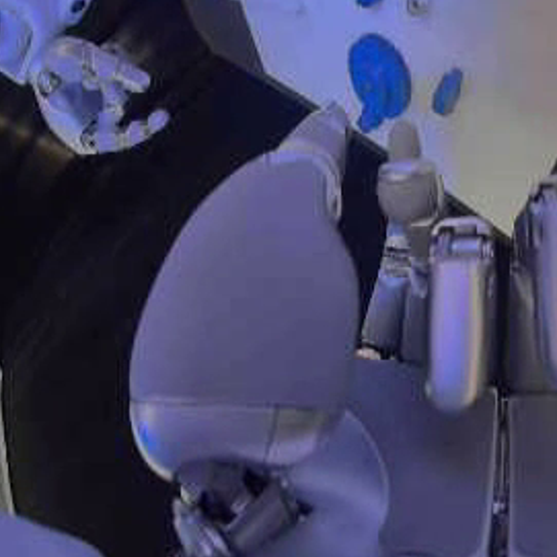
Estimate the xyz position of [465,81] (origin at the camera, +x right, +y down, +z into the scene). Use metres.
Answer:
(0.119, -0.100, 0.133)

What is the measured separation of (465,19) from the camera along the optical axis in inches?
4.06

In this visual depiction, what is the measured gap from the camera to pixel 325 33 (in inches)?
8.43

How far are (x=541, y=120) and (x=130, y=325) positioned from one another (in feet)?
3.483

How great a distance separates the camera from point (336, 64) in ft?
0.777

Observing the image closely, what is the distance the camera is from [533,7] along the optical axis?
0.066 metres

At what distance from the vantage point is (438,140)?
0.634 ft

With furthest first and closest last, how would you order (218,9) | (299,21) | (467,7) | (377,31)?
1. (218,9)
2. (299,21)
3. (377,31)
4. (467,7)

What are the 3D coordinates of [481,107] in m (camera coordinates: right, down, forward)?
(0.133, -0.087, 0.136)

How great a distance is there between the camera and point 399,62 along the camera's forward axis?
16.4 centimetres

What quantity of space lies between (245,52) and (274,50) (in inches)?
4.51

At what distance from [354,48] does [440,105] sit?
0.089m

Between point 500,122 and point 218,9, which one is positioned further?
point 218,9

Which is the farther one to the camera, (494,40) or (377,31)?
(377,31)

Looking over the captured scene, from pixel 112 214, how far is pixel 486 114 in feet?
4.458

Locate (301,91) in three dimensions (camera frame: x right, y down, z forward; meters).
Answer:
(0.023, -0.193, 0.331)

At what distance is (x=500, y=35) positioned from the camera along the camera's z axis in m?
0.092

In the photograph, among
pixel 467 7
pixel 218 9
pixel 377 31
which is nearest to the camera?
pixel 467 7

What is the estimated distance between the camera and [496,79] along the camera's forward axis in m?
0.112

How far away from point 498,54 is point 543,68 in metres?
0.028

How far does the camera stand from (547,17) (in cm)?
6.3

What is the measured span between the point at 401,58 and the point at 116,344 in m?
1.042

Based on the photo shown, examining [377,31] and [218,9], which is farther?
[218,9]
